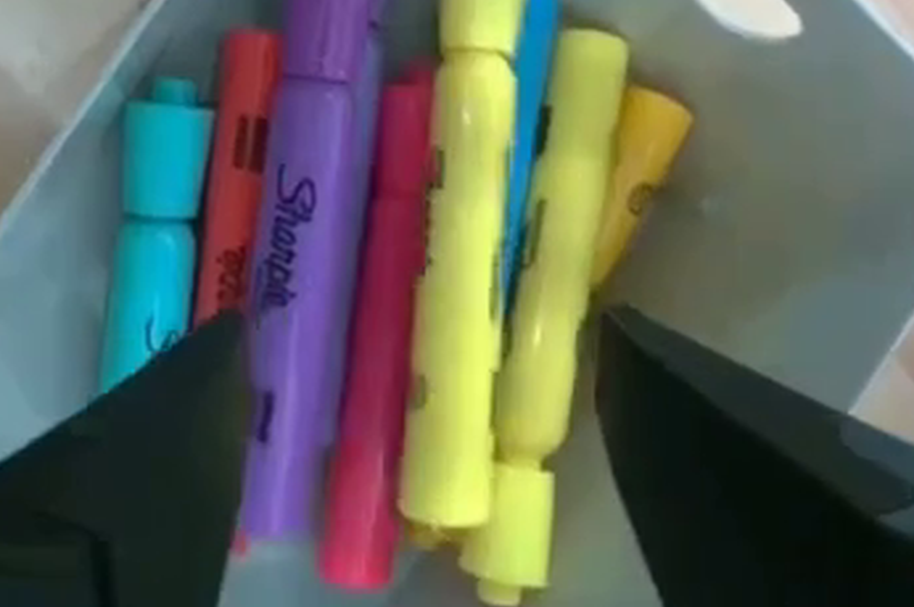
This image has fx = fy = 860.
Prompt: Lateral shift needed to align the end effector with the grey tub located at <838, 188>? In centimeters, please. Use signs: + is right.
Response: 8

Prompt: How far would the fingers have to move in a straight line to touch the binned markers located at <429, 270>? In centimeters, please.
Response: 7

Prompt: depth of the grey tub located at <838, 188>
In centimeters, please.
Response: 16

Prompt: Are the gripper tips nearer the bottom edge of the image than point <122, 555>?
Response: no

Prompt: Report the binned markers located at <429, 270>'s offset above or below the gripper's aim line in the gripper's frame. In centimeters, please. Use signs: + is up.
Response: -2

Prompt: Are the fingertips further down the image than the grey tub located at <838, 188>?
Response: yes

